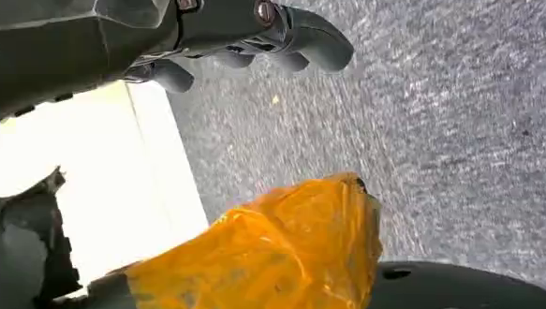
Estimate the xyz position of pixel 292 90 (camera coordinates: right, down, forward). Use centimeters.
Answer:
(2.9, -10.1, 64.8)

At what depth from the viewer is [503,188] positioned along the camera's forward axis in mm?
459

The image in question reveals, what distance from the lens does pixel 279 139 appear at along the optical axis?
2.299 ft

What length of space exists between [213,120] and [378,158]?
0.389m

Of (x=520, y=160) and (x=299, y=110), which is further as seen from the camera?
(x=299, y=110)

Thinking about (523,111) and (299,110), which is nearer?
(523,111)

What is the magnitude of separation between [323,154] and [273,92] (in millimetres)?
138

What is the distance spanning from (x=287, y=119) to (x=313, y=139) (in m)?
0.062

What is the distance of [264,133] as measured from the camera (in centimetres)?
72.5

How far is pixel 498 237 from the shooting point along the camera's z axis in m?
0.477

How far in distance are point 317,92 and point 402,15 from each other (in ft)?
0.538

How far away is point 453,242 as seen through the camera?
51.6 centimetres

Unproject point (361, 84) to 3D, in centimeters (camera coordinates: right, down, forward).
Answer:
(11.7, -9.3, 55.3)

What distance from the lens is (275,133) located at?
702 mm

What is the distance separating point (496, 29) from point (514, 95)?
0.227ft

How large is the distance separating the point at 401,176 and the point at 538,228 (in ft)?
0.523

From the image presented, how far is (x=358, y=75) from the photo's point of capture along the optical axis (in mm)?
554

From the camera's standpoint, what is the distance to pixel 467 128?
0.470 metres

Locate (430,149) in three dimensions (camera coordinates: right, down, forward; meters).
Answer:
(0.191, -0.006, 0.508)

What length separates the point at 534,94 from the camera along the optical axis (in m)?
0.416
